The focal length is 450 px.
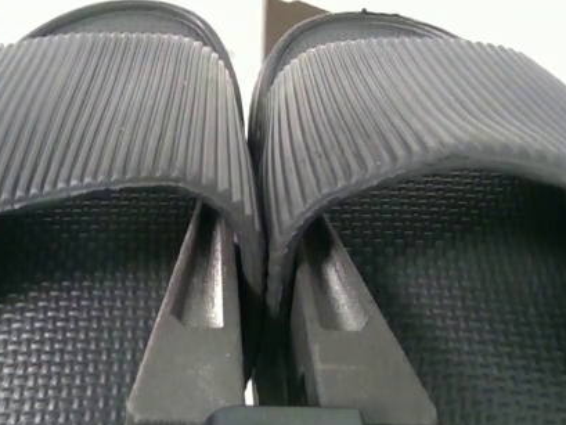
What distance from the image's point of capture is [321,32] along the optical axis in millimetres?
135

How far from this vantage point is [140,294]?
94 mm

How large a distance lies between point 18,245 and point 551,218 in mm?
123

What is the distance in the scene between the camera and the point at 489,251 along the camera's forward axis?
0.110m

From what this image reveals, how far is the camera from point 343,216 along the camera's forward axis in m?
0.110

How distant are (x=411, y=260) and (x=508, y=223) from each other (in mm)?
26

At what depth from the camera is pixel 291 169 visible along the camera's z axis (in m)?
0.074

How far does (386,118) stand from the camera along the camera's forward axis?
0.074m

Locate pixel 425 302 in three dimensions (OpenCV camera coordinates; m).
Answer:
(0.030, 0.019, 0.103)

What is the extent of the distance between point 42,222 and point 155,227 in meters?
0.026

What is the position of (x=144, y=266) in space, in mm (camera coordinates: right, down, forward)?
(-31, 12, 98)

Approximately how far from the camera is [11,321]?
0.087 m

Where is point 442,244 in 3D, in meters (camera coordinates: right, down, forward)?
(0.036, 0.007, 0.109)

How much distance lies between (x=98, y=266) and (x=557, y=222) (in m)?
0.106

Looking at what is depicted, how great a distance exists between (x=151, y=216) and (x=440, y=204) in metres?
0.068

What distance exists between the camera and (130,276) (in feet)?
0.315

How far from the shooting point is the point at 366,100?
7.9 cm
